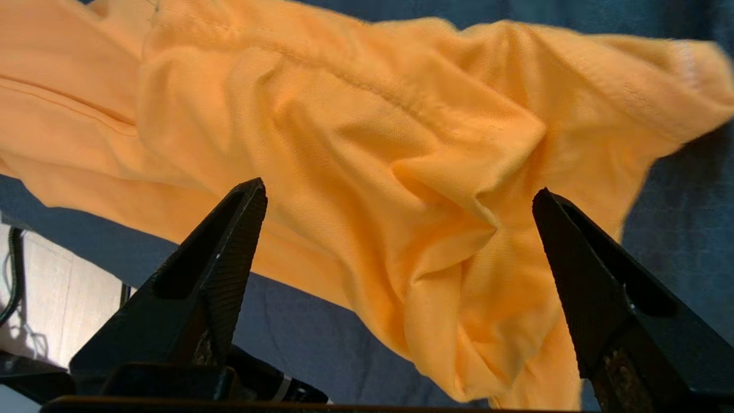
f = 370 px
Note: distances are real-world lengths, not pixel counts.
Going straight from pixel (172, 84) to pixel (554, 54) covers 15.5 centimetres.
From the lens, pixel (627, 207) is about 13.9 centimetres away.
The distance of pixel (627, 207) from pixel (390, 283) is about 9.5 centimetres.
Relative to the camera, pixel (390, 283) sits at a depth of 14.9 centimetres.
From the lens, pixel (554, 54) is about 13.1 centimetres away.
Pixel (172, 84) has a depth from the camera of 16.1 centimetres.
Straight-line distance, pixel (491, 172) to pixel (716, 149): 7.8 centimetres.
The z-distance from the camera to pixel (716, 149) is 12.5 centimetres.
